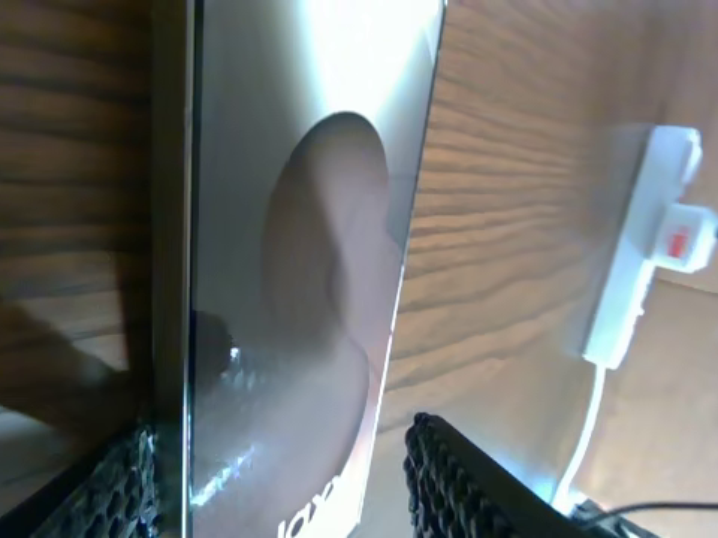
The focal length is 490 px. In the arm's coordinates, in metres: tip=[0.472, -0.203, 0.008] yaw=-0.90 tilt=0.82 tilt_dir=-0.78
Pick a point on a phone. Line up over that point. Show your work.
Phone: pixel (295, 486)
Going straight down, the gripper lands at: (263, 426)
Error right in the image ~ 0.011 m
Error up in the image ~ -0.024 m
Image right, in the arm's axes = (cos(yaw), sin(yaw)) = (cos(-0.90), sin(-0.90)) = (0.622, -0.783)
Image up, in the arm's axes = (-sin(yaw), cos(yaw)) = (0.783, 0.622)
Move = error right * image right + error up * image up = 0.011 * (0.622, -0.783) + (-0.024) * (0.783, 0.622) = (-0.012, -0.024) m
New position = tip + move = (0.472, -0.203) + (-0.012, -0.024) = (0.460, -0.227) m
Length of the move = sqrt((-0.012)**2 + (-0.024)**2) = 0.027 m
Lined up already (within 0.02 m)? 0.027 >= 0.02, so no
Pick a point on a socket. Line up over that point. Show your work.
Socket: pixel (636, 256)
Going straight down, the gripper lands at: (263, 426)
Error right in the image ~ 0.407 m
Error up in the image ~ -0.063 m (measured parallel to the ground, though from here the point appears above the landing spot)
Image right, in the arm's axes = (cos(yaw), sin(yaw)) = (cos(-0.90), sin(-0.90)) = (0.622, -0.783)
Image up, in the arm's axes = (-sin(yaw), cos(yaw)) = (0.783, 0.622)
Move = error right * image right + error up * image up = 0.407 * (0.622, -0.783) + (-0.063) * (0.783, 0.622) = (0.204, -0.358) m
New position = tip + move = (0.472, -0.203) + (0.204, -0.358) = (0.676, -0.561) m
Length of the move = sqrt(0.204**2 + (-0.358)**2) = 0.412 m
Lined up already (within 0.02 m)? 0.412 >= 0.02, so no
